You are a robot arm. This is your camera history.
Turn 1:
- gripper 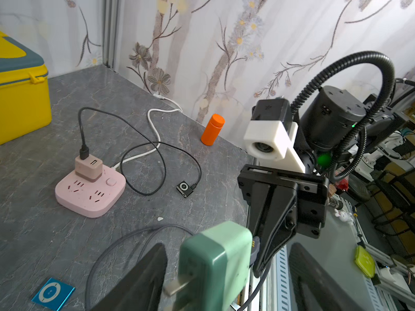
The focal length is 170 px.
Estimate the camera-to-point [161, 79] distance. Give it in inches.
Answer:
31.2 in
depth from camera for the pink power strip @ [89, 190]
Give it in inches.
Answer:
15.0 in
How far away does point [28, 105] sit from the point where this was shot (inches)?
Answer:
15.6 in
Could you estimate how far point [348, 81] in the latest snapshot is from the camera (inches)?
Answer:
23.4 in
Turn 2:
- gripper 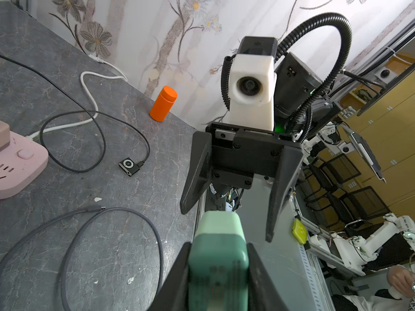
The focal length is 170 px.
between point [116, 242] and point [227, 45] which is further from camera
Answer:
Point [227, 45]
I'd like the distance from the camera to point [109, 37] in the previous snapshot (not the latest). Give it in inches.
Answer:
28.7 in
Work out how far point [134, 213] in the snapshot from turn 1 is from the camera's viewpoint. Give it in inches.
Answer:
16.4 in
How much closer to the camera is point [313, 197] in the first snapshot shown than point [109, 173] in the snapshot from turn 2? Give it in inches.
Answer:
9.2 in
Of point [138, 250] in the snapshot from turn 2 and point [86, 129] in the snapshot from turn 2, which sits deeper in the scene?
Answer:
Point [86, 129] in the snapshot from turn 2
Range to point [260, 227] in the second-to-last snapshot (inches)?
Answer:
6.8 in
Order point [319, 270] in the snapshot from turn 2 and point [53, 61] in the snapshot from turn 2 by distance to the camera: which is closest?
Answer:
Point [53, 61] in the snapshot from turn 2
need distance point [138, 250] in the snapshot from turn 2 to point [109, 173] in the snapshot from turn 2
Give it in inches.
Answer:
6.9 in
